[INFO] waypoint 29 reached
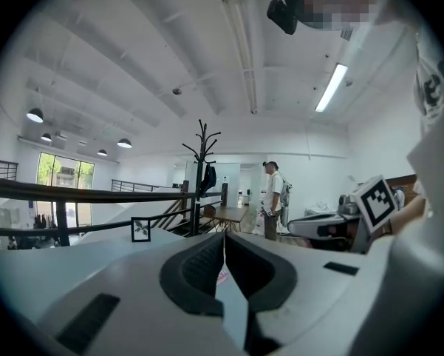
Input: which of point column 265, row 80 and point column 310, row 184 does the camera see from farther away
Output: point column 310, row 184
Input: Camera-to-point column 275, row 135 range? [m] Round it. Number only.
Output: 2.7
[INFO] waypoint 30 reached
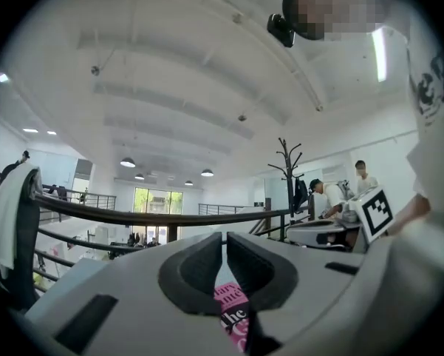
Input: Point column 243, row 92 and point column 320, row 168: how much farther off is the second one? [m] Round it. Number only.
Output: 1.0
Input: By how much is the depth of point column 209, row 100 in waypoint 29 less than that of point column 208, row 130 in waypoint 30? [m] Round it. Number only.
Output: 1.1
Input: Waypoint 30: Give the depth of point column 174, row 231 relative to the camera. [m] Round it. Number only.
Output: 0.7
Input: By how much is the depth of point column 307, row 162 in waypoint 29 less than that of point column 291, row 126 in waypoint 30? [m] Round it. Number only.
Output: 0.4
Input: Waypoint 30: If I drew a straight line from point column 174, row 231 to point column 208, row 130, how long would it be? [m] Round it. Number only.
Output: 3.7
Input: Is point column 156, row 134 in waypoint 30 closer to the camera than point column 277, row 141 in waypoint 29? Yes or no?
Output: no
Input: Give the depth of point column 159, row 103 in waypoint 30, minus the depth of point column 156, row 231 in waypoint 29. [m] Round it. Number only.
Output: 1.8
